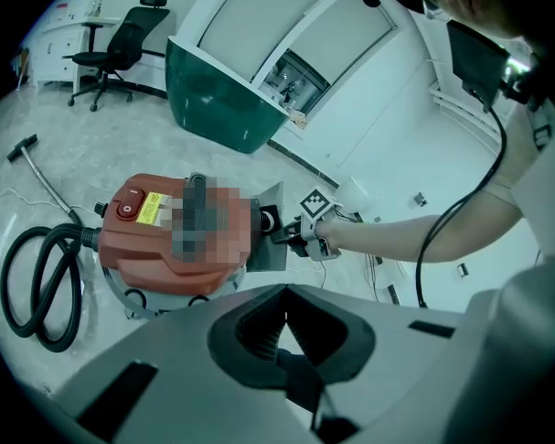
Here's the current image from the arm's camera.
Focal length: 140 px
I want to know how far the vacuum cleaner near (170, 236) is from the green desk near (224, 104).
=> 111.0 cm
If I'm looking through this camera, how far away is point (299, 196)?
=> 142.1 cm
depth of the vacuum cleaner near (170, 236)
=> 16.5 cm
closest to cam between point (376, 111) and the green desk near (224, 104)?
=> The green desk near (224, 104)
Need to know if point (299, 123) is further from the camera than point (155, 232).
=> Yes
